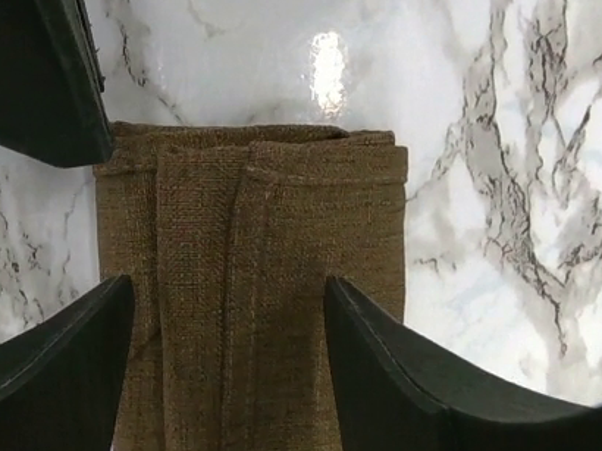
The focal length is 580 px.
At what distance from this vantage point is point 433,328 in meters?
0.20

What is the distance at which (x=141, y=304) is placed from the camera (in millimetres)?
155

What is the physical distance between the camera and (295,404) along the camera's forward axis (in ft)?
0.53

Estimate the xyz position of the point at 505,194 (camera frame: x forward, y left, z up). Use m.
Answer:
(0.198, -0.068, 0.010)

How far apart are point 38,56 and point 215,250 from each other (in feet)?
0.21

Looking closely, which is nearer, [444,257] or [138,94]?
[138,94]

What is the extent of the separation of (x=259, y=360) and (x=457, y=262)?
0.261 ft

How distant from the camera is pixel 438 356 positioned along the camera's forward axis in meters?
0.10

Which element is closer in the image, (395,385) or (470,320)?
(395,385)

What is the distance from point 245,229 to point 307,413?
0.06 meters

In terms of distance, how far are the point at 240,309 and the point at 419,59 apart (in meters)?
0.10

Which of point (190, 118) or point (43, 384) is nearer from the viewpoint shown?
point (43, 384)

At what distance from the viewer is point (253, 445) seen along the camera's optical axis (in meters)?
0.16

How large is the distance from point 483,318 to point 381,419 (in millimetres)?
122

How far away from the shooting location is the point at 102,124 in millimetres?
116

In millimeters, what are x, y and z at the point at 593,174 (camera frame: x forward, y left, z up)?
(205, -100, 18)

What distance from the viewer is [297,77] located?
0.589ft

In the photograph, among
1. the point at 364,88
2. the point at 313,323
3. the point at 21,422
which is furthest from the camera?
the point at 364,88

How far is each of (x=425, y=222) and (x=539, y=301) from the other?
0.05m

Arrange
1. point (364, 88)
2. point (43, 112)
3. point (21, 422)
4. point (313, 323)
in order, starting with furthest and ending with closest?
point (364, 88), point (313, 323), point (43, 112), point (21, 422)

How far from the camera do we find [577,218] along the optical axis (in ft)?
0.67

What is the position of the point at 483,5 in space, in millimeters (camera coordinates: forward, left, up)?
(191, -59, 72)

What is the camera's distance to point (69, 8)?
0.10 m
